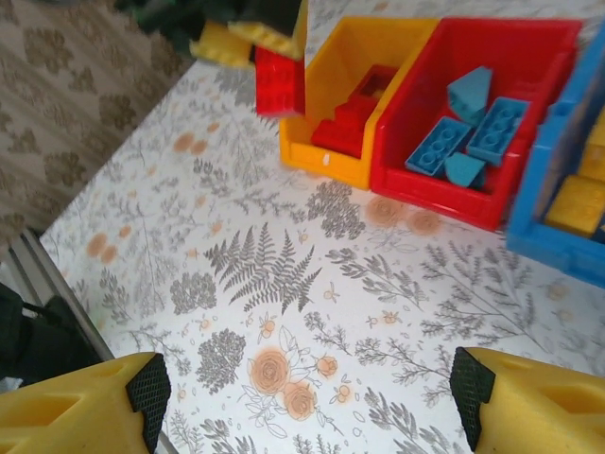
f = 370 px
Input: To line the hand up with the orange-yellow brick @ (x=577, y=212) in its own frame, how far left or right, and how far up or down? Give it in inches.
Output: Right 8.3 in, down 1.5 in
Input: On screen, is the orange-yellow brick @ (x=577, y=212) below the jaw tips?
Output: No
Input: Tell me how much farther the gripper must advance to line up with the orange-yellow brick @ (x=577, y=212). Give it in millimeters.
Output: Roughly 190 mm
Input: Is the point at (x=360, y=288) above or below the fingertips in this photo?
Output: Above
